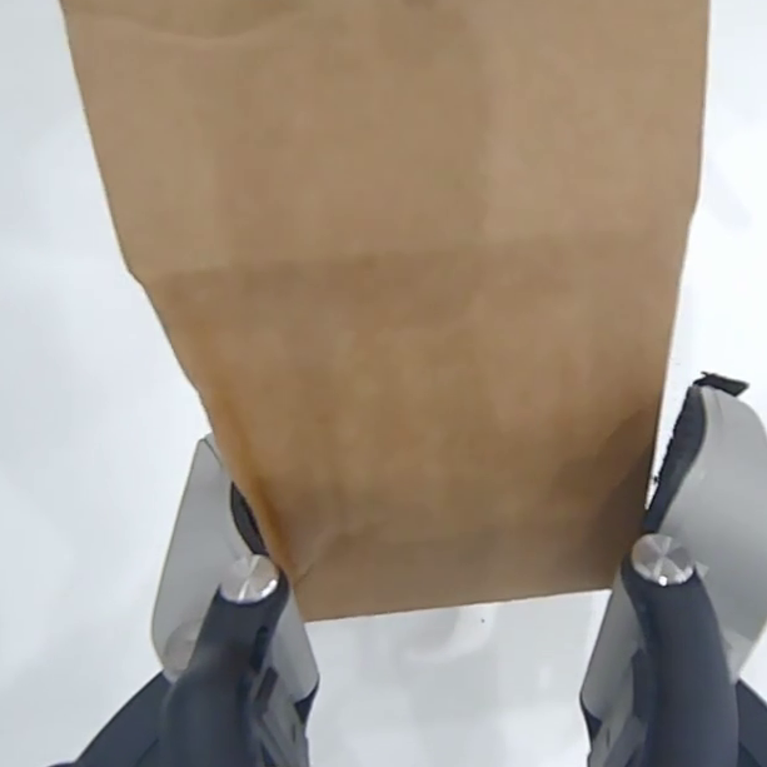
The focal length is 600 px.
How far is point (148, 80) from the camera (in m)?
0.065
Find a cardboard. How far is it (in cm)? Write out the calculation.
Position in the image: (397, 120)
Opposite edges: (110, 203), (693, 203)
Span in the image = 693 - 110 = 583 px
Real span: about 7.1 cm
Depth = focal length * real span / span in the image = 600 * 7.1 / 583 = 7.3 cm
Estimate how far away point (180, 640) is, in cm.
8.6
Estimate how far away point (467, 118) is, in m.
0.069
